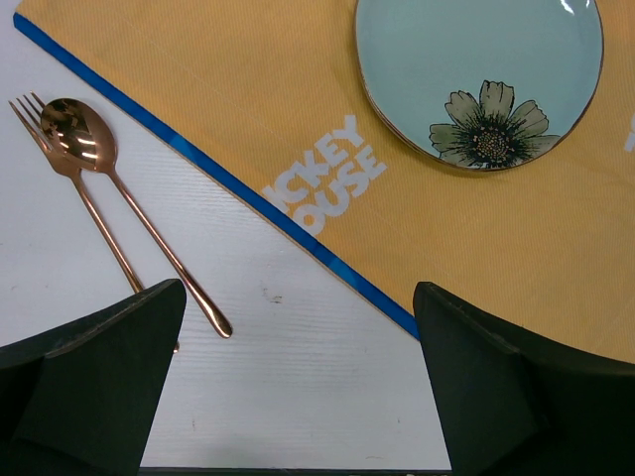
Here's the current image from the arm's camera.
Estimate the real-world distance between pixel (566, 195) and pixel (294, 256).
~23.0 cm
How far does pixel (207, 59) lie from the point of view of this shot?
~29.0 cm
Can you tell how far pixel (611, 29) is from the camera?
~31.8 cm
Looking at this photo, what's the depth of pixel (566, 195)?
~31.8 cm
